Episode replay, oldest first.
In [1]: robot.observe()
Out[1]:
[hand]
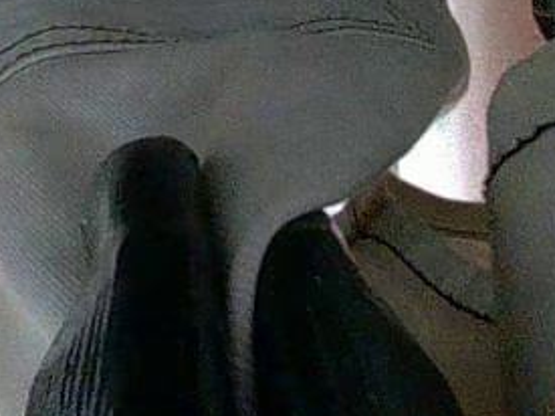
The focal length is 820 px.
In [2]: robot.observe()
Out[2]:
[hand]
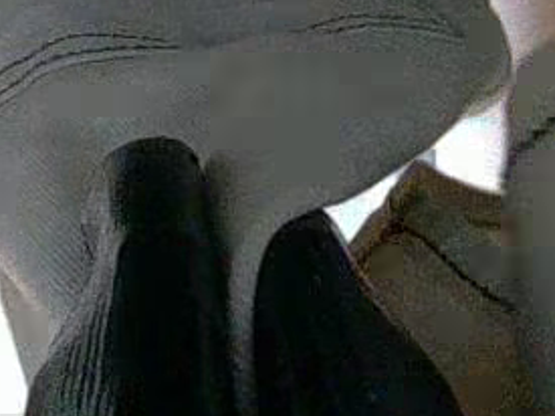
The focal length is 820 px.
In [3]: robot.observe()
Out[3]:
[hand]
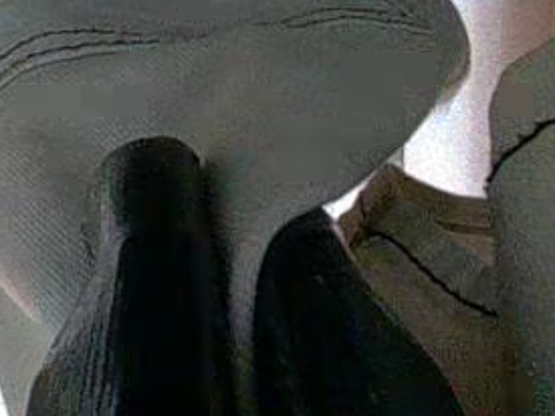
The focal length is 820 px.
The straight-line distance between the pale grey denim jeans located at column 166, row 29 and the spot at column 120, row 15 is 1 cm.
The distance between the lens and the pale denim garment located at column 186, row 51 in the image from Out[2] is 14 cm.
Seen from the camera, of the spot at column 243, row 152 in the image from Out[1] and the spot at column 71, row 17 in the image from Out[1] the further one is the spot at column 71, row 17 in the image from Out[1].
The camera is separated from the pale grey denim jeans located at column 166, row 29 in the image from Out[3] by 15 cm.
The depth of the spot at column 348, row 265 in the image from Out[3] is 7 cm.
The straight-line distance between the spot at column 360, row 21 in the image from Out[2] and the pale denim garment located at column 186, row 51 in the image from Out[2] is 3 cm.
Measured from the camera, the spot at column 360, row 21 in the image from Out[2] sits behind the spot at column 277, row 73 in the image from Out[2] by 3 cm.
